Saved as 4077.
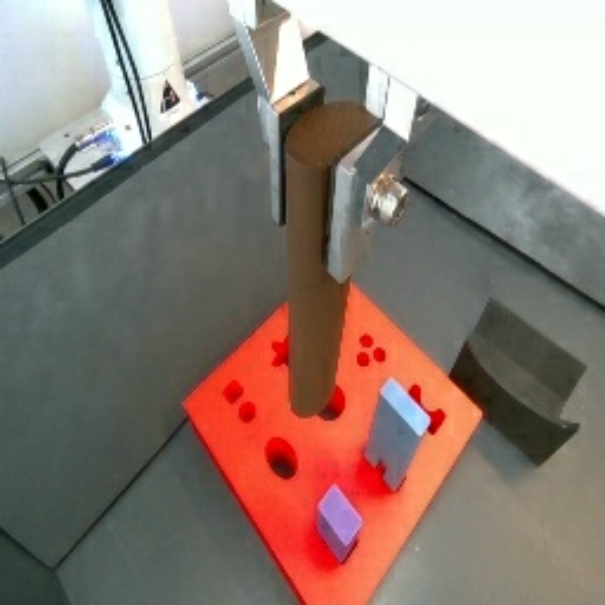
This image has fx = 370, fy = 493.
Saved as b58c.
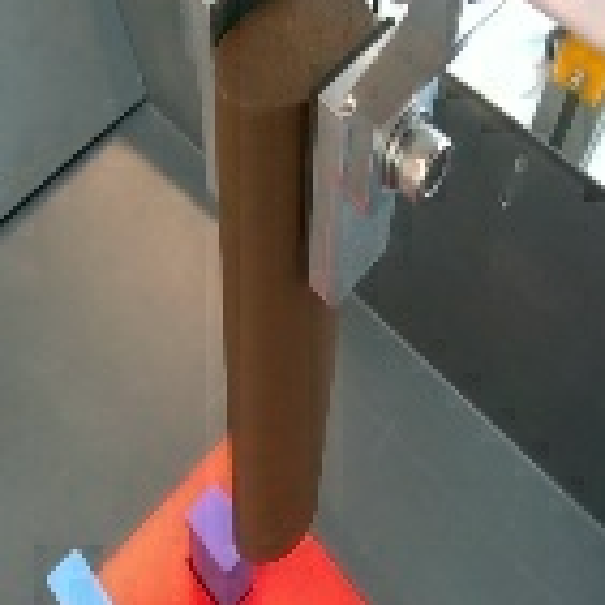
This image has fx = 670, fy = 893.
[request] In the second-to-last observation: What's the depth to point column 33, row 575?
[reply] 345 mm
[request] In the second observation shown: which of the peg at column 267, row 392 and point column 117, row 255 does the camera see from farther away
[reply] point column 117, row 255
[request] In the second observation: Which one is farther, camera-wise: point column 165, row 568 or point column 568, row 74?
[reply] point column 568, row 74
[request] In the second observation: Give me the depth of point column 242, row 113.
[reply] 119 mm
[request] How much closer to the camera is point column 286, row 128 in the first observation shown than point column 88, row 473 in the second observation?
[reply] 317 mm
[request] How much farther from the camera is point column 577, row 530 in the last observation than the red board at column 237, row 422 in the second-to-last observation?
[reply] 64 mm
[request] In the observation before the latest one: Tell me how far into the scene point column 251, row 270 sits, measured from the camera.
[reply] 486 mm
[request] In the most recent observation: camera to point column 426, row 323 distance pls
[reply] 493 mm
